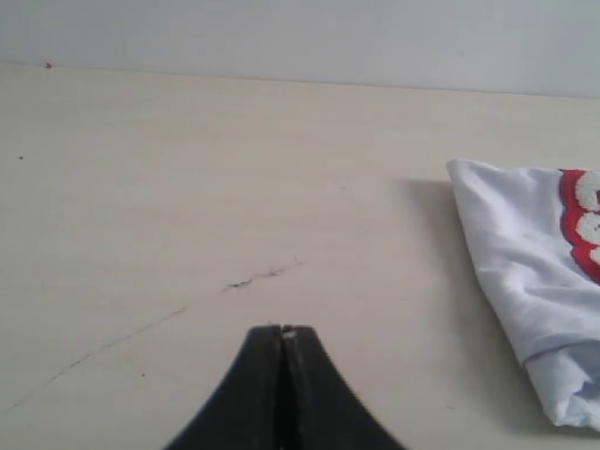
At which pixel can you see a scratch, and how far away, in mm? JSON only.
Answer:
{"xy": [267, 274], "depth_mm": 395}

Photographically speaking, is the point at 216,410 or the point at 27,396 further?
the point at 27,396

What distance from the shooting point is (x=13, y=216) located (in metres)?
0.42

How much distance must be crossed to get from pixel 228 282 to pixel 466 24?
0.44 meters

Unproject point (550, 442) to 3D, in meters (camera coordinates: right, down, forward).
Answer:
(0.132, 0.115, 0.311)

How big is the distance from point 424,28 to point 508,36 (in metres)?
0.10

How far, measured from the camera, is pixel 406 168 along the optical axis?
0.53 meters

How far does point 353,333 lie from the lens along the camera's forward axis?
14.10 inches

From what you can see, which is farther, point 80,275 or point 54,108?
point 54,108

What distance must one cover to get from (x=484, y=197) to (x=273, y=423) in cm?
40.4

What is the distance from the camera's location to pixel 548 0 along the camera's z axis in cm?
63.5

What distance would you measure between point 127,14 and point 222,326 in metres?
0.41

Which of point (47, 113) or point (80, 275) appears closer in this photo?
point (80, 275)

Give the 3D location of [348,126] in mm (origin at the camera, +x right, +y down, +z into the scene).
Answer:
(50, -102, 593)

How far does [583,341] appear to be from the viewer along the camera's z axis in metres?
0.33

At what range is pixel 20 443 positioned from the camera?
280 mm

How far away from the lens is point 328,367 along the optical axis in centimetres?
9.7

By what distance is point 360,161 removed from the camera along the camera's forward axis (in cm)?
53.5
